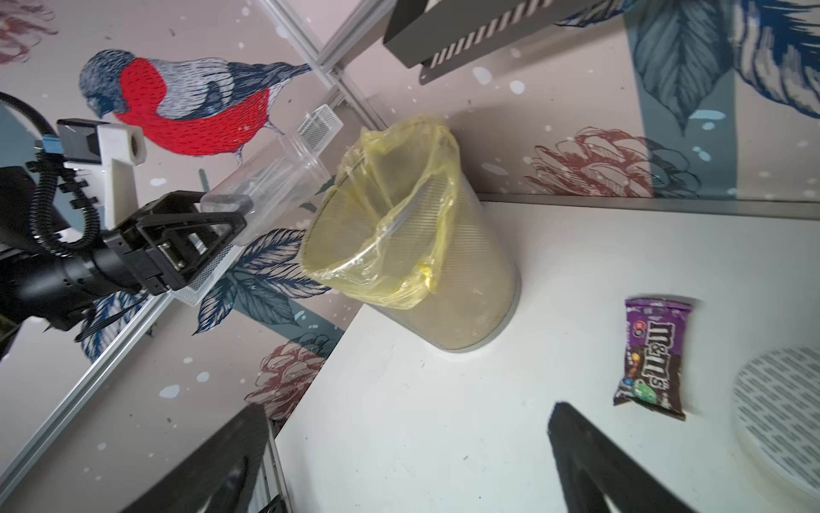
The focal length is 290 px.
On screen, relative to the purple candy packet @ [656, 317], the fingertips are lower.
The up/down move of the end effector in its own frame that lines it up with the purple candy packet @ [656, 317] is 4.8 in down.
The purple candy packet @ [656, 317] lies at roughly 13.0 in from the camera.
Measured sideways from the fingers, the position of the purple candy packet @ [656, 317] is 11.2 in to the right.
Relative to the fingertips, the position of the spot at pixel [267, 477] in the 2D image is lower.
